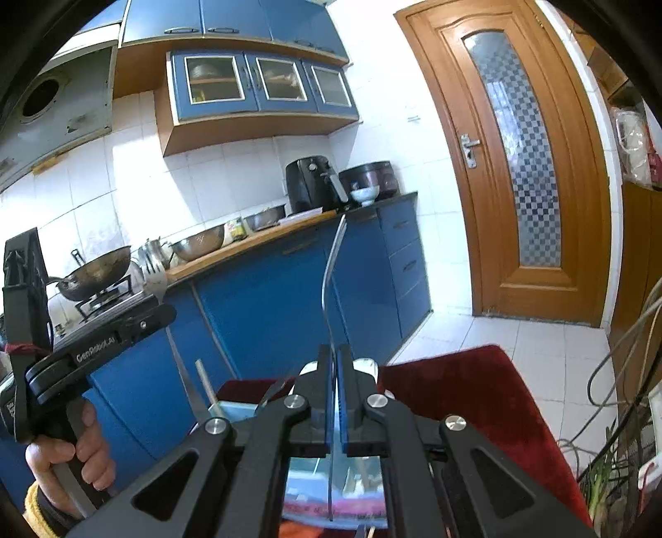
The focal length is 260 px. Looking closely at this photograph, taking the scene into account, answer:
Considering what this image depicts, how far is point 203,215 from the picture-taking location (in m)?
1.05

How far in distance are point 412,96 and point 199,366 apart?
154.2cm

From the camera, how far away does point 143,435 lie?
46.9 cm

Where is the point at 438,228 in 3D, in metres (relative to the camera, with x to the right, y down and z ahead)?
(0.626, -0.346, 1.364)

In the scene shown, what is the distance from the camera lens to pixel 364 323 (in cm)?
110.3

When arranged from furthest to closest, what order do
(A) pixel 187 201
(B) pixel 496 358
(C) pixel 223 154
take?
(C) pixel 223 154 > (A) pixel 187 201 > (B) pixel 496 358

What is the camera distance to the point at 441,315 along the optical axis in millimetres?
1559

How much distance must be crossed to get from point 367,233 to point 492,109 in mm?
950

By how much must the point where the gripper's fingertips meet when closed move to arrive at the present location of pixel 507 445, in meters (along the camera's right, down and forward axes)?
(0.210, 0.152, 0.075)

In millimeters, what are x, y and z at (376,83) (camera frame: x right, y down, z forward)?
(273, -1234, 1151)

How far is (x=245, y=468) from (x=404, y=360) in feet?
4.38

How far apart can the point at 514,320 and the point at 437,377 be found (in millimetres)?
1251

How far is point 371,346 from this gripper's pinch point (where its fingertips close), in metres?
1.07

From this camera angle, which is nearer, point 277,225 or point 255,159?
point 277,225

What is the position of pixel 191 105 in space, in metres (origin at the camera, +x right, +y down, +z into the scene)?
(-0.528, -0.686, 0.665)

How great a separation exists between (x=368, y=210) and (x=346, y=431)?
108.0 cm

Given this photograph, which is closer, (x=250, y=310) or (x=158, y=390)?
(x=158, y=390)

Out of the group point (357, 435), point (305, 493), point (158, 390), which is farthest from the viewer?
point (158, 390)

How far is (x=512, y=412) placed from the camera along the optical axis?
0.799ft

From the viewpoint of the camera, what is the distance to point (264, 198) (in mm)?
1276

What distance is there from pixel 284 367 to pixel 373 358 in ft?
1.70

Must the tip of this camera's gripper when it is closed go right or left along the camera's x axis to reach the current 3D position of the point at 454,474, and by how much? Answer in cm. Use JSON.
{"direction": "right", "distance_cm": 3.2}

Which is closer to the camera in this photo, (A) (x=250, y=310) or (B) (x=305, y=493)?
(B) (x=305, y=493)

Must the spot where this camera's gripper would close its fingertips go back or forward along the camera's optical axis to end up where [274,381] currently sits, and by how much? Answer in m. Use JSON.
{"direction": "forward", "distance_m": 0.346}

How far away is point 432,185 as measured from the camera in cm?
127.3

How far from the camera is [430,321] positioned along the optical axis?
1.53m

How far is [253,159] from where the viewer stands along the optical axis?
1203mm
